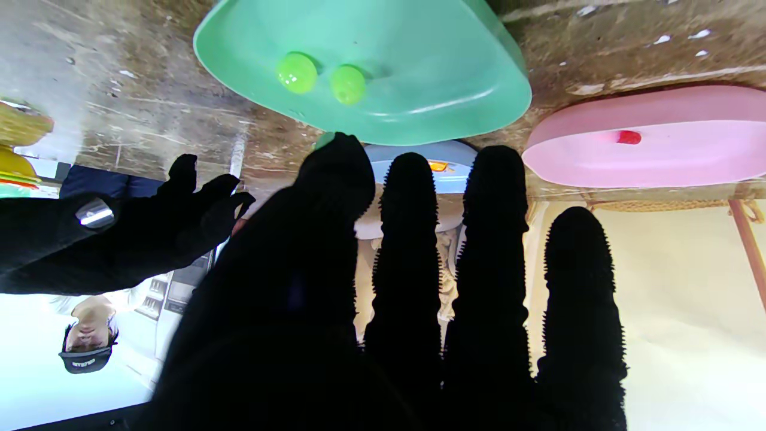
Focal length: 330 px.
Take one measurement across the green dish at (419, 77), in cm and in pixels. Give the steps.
True size ≈ 14.3 cm
Opposite edges: (218, 79), (528, 79)
Apparent size = 528 - 218 = 310 px
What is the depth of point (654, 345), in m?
0.40
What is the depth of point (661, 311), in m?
0.40
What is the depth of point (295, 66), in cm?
16.5
